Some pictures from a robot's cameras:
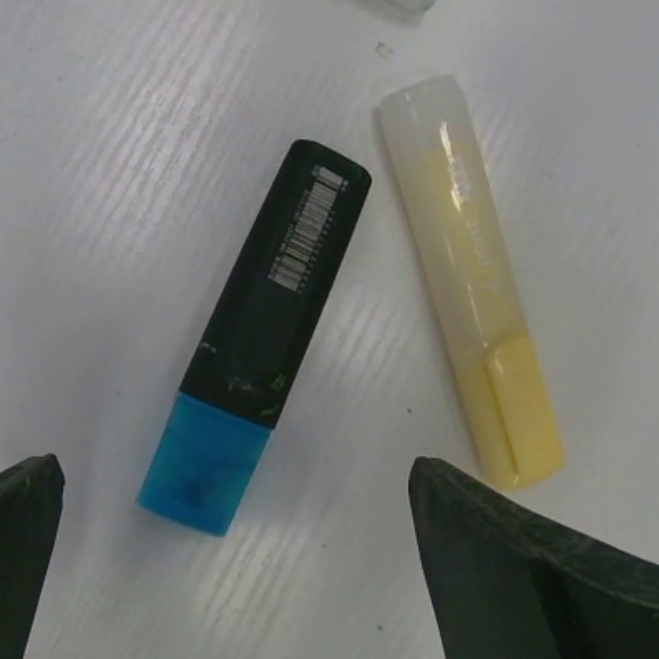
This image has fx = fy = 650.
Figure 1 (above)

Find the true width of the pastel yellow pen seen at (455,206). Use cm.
Approx. 2.4 centimetres.
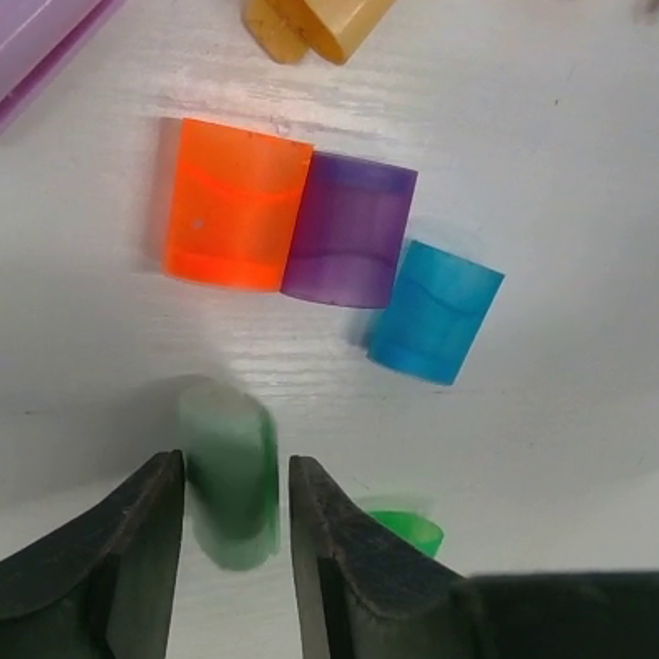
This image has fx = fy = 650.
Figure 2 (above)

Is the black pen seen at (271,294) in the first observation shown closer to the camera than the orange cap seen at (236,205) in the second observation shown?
No.
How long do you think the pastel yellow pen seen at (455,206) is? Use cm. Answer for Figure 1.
Approx. 11.8 centimetres.
